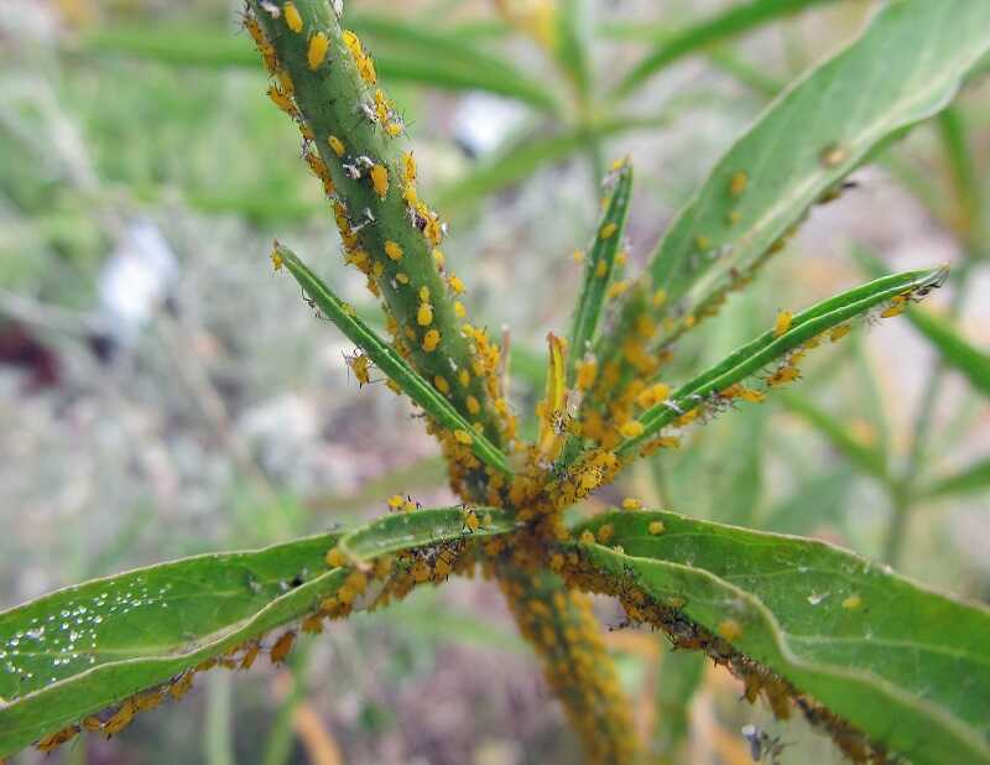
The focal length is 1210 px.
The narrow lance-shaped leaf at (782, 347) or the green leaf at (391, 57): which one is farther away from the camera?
The green leaf
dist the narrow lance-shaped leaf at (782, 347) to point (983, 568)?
Approximately 6.5 inches
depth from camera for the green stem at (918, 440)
Approximately 6.3 inches
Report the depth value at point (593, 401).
Approximately 3.5 inches
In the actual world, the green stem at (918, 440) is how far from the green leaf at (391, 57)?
Approximately 3.3 inches
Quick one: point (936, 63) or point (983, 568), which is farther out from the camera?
Point (983, 568)
